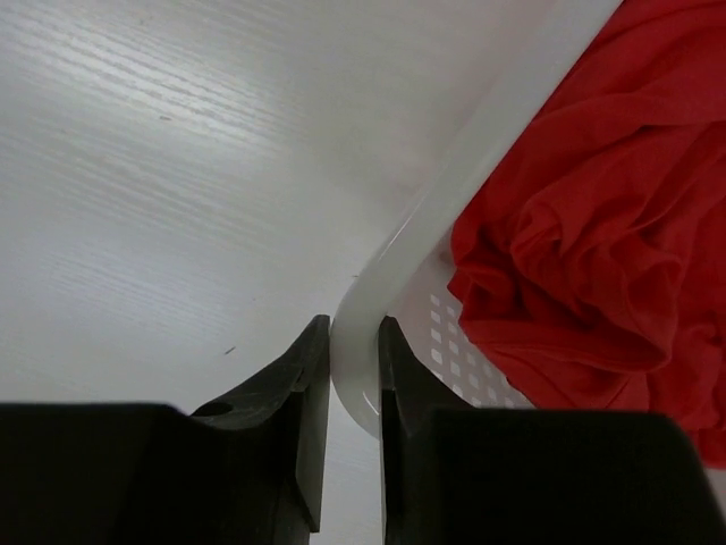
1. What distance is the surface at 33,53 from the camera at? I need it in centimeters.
The depth is 19.9 centimeters.
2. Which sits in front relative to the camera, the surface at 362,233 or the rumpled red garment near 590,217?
The rumpled red garment near 590,217 is nearer.
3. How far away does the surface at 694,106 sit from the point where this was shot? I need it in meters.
The camera is 0.183 meters from the surface at 694,106.
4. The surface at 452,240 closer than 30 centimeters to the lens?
Yes.
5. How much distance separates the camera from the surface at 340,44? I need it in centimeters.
The camera is 20.3 centimeters from the surface at 340,44.
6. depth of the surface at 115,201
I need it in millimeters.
Approximately 220 millimeters.
